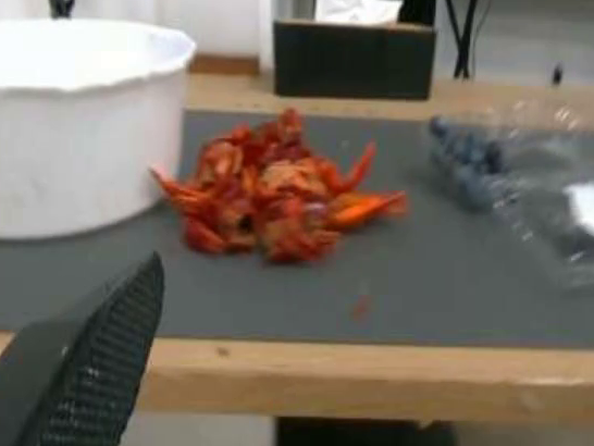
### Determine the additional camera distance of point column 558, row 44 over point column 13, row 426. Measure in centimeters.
Roughly 284.3 centimetres

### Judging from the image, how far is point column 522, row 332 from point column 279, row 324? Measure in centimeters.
Roughly 15.1 centimetres

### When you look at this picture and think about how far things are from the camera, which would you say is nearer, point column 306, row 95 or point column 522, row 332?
Point column 522, row 332

